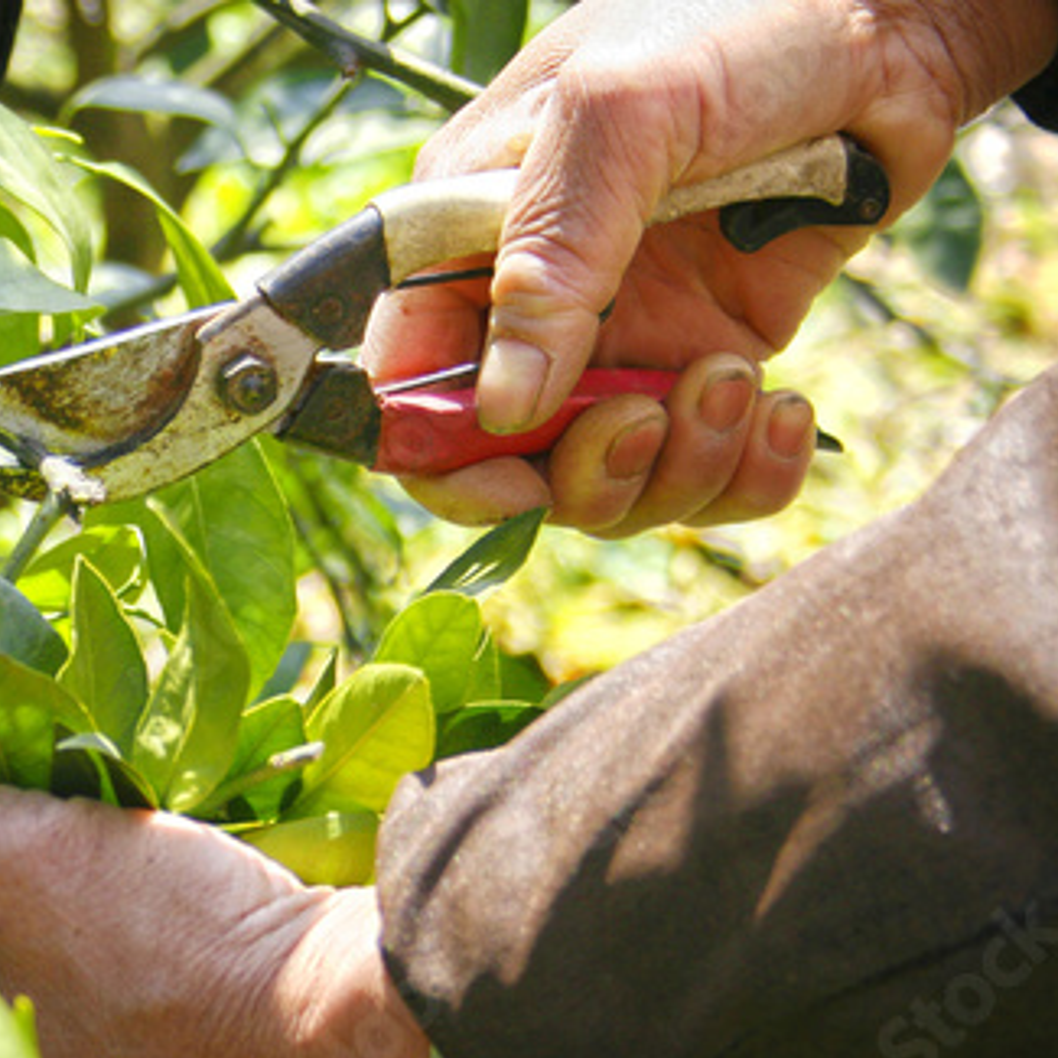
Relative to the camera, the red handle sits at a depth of 51.9 centimetres.
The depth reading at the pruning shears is 47.4 centimetres.
